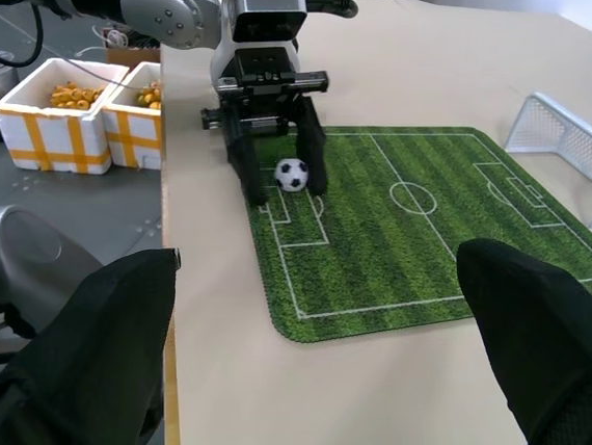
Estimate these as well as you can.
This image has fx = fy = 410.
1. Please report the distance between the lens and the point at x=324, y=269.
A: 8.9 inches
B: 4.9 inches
A
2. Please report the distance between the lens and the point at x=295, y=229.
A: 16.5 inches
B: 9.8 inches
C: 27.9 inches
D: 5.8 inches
B
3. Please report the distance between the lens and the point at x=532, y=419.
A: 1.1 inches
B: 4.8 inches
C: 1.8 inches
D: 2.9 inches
D
